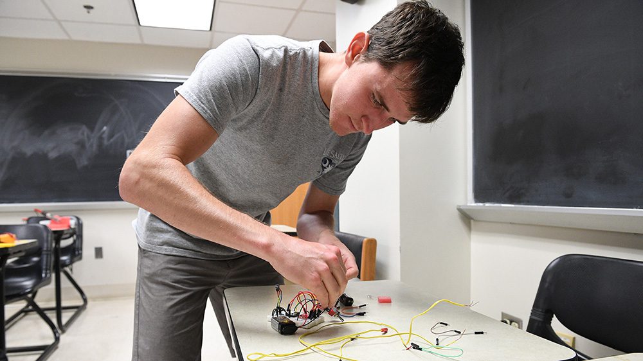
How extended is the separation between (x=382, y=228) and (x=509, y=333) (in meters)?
1.38

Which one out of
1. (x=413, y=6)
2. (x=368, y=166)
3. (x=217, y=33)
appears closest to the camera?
(x=413, y=6)

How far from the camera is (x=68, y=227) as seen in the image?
10.8 feet

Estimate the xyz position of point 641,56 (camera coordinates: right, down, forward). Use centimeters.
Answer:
(96, -37, 129)

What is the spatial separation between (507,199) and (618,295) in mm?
781

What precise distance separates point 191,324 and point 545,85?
151cm

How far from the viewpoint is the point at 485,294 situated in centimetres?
201

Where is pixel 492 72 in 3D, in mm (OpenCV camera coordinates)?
(772, -485, 1927)

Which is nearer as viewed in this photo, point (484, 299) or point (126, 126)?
point (484, 299)

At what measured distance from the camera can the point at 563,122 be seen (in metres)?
1.56

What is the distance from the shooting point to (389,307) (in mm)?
939

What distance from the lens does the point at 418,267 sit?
203 centimetres

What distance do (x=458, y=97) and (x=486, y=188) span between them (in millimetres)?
462

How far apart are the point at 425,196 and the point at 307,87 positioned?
3.91 ft

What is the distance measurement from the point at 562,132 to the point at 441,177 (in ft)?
1.97

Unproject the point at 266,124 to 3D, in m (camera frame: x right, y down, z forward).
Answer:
(-0.13, -0.13, 1.01)

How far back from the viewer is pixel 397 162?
6.59 feet

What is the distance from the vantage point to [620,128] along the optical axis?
4.47 feet

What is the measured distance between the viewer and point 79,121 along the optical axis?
4039mm

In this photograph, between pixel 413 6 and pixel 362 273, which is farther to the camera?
pixel 362 273

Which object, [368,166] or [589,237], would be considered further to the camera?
[368,166]

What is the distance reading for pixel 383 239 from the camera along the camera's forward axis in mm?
2150

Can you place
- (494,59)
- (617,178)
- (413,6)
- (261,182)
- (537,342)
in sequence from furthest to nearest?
1. (494,59)
2. (617,178)
3. (261,182)
4. (413,6)
5. (537,342)
